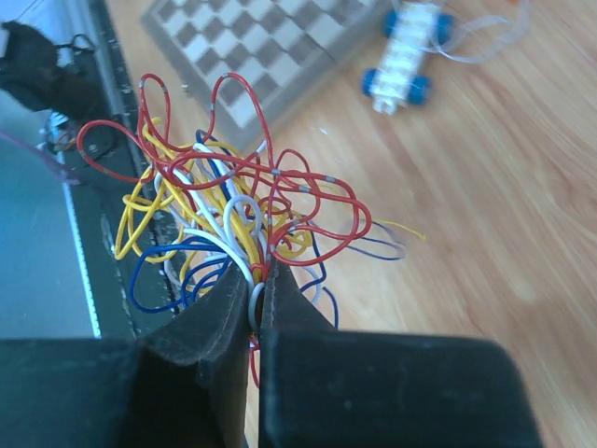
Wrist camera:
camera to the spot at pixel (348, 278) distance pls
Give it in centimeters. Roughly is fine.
about 39cm
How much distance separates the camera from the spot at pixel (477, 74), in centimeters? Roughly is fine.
about 38cm
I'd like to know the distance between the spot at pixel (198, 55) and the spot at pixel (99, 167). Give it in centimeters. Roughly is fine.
about 21cm
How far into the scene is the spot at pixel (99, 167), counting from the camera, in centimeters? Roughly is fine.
about 54cm
